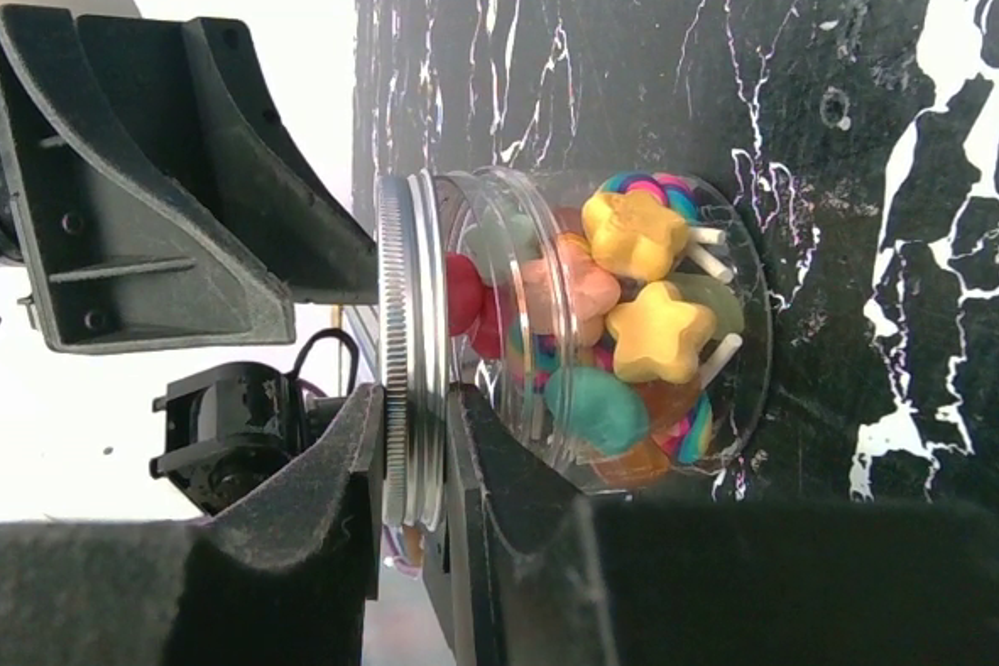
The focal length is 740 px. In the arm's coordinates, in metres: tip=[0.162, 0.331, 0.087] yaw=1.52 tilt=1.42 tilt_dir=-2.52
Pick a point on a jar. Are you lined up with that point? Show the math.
Jar: pixel (589, 300)
Where the gripper would land, going straight down: (616, 393)
Gap right in the image ≈ -0.003 m
Gap up in the image ≈ 0.020 m
Image right, in the arm's axes = (cos(yaw), sin(yaw)) = (cos(1.52), sin(1.52)) = (0.051, 0.999)
Image up, in the arm's axes = (-sin(yaw), cos(yaw)) = (-0.999, 0.051)
Move = gap right × image right + gap up × image up = -0.003 × (0.051, 0.999) + 0.020 × (-0.999, 0.051) = (-0.020, -0.002) m
New position = tip + move = (0.162, 0.331) + (-0.020, -0.002) = (0.142, 0.329) m
Distance to move = √((-0.020)² + (-0.002)²) = 0.02010 m
Lined up (within 0.02 m)? 0.02010 ≥ 0.02, so no
